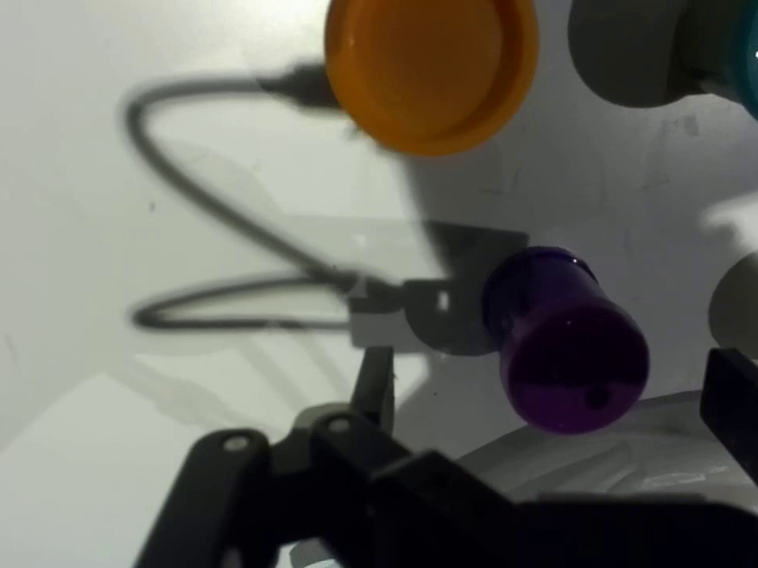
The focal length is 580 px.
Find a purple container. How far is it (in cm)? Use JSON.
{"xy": [574, 365], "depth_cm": 17.5}
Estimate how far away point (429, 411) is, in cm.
24.5
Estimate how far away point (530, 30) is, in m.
0.14
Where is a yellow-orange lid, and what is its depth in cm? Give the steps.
Location: (429, 57)
Edge pixels: (329, 77), (532, 77)
Apparent size = 532 - 329 = 203 px
True size: about 4.9 cm
Distance = focal length * true size / apparent size = 580 * 4.9 / 203 = 14.0 cm
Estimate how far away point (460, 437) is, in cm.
25.2
